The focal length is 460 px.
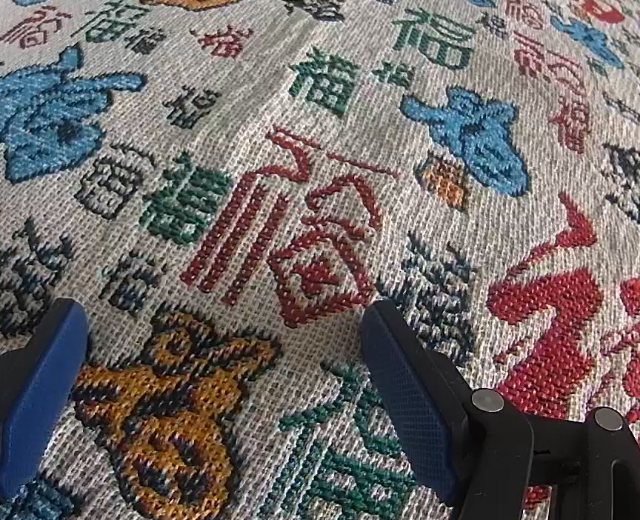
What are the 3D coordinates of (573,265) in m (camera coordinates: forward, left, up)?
(0.153, -0.096, -0.006)

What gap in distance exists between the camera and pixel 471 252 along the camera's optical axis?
147mm

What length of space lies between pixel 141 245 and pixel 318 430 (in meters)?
0.073

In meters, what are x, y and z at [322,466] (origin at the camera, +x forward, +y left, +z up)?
(0.106, -0.003, -0.051)

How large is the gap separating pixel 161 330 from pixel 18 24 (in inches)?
7.47

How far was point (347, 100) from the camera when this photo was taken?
17.5 centimetres

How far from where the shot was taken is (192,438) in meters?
0.104

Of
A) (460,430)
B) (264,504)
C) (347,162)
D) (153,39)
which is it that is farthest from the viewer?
(153,39)

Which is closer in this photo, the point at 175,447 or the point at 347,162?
the point at 175,447

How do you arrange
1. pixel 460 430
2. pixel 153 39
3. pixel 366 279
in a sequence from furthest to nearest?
pixel 153 39, pixel 366 279, pixel 460 430

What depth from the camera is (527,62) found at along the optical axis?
0.218m

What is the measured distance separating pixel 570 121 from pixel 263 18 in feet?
0.525

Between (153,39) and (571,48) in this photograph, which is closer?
(153,39)

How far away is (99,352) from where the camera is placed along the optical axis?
0.359 feet

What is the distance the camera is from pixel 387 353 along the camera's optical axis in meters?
0.104

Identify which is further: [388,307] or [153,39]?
[153,39]

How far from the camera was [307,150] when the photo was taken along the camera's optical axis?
0.517 feet

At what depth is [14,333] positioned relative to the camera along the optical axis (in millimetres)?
106

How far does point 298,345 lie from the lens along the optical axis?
0.121m

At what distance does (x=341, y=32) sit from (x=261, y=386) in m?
0.166

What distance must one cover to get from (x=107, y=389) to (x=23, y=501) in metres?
0.039

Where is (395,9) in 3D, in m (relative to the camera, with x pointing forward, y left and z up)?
(0.223, -0.047, 0.134)

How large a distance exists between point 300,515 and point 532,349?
8.5 cm
